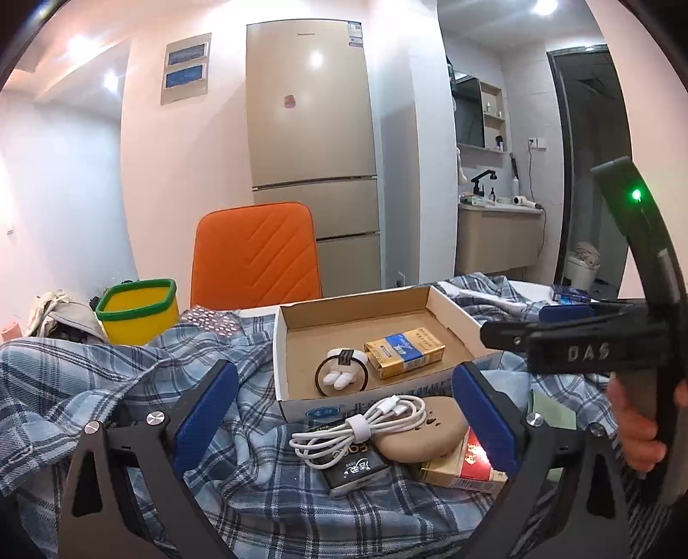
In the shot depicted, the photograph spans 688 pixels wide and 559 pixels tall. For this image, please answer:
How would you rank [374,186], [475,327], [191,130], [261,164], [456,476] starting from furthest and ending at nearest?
1. [191,130]
2. [374,186]
3. [261,164]
4. [475,327]
5. [456,476]

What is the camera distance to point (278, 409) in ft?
0.803

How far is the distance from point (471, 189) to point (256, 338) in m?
1.890

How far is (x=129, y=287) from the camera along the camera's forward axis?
1.131 ft

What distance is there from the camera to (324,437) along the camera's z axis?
180mm

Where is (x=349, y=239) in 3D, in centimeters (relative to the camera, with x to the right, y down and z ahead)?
(2.8, -20.4, 112.5)

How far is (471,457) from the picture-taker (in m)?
0.153

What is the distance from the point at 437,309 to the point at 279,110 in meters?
0.962

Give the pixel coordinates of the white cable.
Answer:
(366, 424)

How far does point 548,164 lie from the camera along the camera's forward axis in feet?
4.503

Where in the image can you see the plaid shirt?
(108, 379)

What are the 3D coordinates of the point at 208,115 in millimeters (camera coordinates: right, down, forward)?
(-791, -1013, 1167)

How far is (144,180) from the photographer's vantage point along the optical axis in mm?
1191

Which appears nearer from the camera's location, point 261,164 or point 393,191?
point 261,164

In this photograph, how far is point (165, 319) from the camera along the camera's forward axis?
31.5 centimetres

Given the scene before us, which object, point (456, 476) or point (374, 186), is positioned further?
point (374, 186)

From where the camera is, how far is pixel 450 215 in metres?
1.283

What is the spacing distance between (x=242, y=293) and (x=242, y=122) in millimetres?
1181

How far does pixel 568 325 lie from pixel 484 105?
85.86 inches
